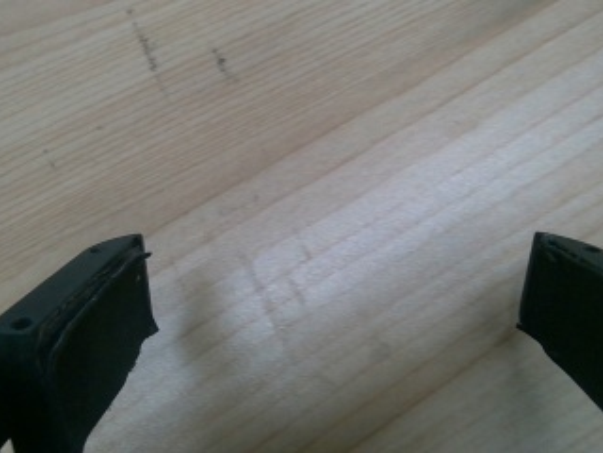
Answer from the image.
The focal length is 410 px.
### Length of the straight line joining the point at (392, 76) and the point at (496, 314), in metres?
0.081m

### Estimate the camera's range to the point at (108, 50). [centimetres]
15.2cm

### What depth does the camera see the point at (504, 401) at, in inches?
4.3in

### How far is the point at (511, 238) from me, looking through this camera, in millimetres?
122mm

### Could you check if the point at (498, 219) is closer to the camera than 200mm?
yep

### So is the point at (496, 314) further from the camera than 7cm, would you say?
yep

